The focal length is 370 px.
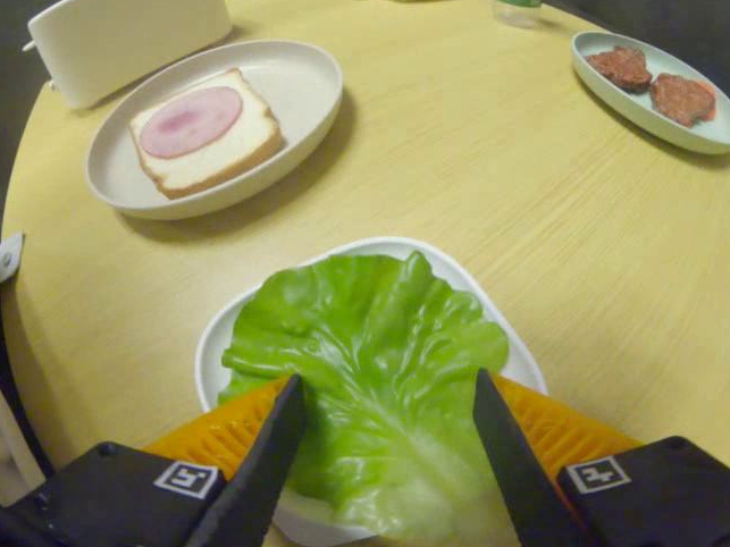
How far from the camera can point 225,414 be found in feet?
0.382

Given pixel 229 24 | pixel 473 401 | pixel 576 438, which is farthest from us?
pixel 229 24

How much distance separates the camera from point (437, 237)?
198 mm

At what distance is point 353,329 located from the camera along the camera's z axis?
0.157 metres

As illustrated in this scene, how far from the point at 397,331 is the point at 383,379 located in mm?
24

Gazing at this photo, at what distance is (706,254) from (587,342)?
129 millimetres

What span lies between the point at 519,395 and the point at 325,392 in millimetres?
77

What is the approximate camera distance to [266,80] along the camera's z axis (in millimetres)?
272

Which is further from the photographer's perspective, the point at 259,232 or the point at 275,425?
the point at 259,232

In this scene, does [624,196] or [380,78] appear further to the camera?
[380,78]

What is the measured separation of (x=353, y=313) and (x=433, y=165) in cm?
12.7

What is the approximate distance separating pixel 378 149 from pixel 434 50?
0.176 metres

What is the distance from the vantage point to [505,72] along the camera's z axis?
27.3 cm

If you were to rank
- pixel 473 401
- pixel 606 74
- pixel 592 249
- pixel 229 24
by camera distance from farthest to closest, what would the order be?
pixel 229 24 > pixel 606 74 > pixel 592 249 > pixel 473 401

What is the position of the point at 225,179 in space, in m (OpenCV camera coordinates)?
(-0.086, -0.063, 0.209)

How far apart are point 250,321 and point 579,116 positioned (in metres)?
0.293

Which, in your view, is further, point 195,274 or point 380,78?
point 380,78

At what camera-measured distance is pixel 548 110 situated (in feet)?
0.801

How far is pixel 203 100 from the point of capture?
9.48 inches

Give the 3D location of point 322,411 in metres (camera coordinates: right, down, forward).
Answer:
(-0.018, 0.066, 0.144)

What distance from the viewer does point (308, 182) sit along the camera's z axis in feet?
0.741

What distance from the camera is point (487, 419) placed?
0.398ft

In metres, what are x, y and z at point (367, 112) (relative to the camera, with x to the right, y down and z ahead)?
(0.000, -0.137, 0.254)
